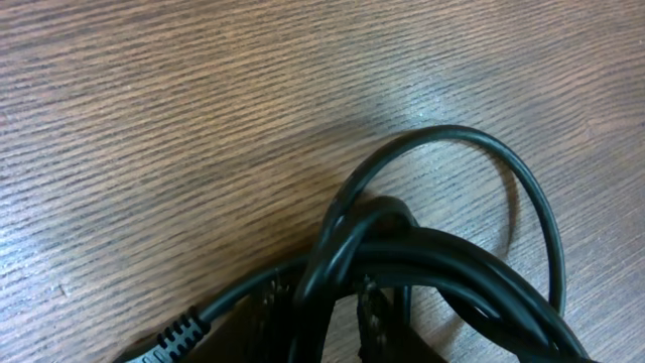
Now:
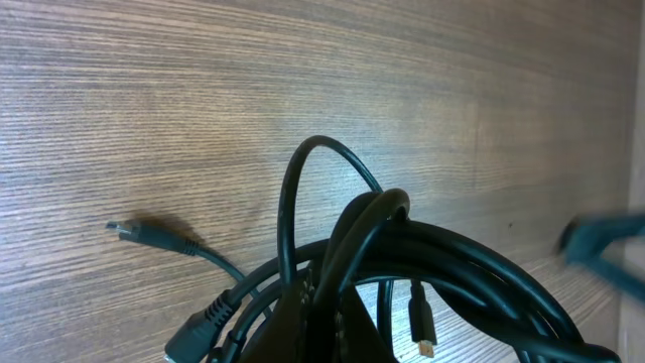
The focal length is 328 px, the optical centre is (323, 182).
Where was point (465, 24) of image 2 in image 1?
out of view
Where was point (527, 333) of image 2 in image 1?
on the gripper
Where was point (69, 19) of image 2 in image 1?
out of view
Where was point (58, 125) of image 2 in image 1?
out of view
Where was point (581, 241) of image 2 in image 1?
moved
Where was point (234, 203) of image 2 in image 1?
[175, 285]
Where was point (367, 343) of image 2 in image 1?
on the gripper
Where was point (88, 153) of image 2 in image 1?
out of view
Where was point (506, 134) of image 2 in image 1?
out of view
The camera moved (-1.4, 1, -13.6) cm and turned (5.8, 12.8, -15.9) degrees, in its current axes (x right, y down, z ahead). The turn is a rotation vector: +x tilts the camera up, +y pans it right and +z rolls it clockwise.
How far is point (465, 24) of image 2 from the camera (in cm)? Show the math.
In image 1: out of view, so can't triangulate
Depth ≈ 32.6 cm
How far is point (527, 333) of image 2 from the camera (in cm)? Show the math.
In image 1: it moves with the camera, so can't triangulate
Depth ≈ 9.4 cm
